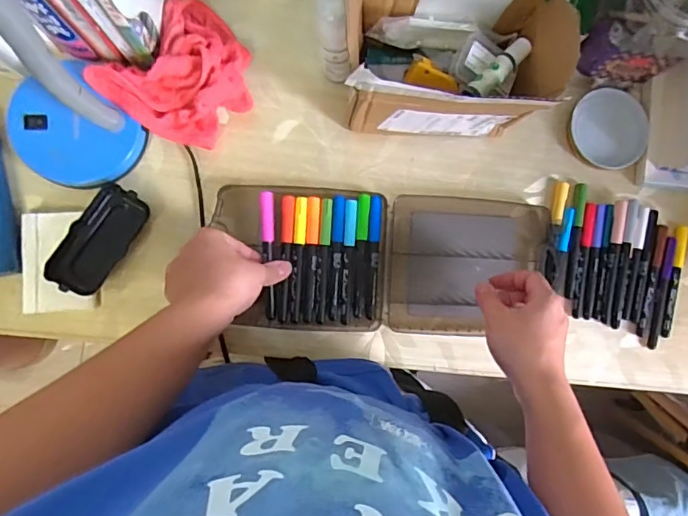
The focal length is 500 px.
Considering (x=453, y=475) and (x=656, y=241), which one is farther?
(x=656, y=241)

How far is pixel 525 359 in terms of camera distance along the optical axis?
0.40 metres

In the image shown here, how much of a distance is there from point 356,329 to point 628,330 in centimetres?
31.6

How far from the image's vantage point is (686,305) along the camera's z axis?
558mm

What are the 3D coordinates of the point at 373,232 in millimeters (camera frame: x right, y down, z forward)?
(32, -27, 538)

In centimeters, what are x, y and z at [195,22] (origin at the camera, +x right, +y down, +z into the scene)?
(-15.3, -24.4, 52.7)

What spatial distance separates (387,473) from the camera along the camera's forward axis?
25.5 cm

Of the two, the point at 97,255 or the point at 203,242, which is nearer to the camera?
the point at 203,242

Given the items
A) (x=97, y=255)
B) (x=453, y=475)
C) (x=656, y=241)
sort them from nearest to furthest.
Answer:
(x=453, y=475) < (x=97, y=255) < (x=656, y=241)

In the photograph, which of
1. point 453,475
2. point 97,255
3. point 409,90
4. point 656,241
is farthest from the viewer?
point 656,241

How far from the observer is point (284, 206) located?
53.3 cm

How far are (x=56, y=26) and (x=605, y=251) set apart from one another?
599 millimetres

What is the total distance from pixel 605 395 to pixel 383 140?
929 mm

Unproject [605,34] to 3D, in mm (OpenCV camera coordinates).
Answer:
(261, -224, 482)

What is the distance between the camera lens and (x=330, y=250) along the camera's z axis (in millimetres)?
533

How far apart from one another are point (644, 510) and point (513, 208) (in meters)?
0.57

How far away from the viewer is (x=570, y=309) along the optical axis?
55.4cm

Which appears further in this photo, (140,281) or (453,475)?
(140,281)

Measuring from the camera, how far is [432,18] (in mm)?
475

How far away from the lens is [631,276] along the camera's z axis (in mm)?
554

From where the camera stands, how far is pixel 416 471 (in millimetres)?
272

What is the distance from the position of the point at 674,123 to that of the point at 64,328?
2.279ft

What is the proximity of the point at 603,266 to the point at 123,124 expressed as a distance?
1.754 feet
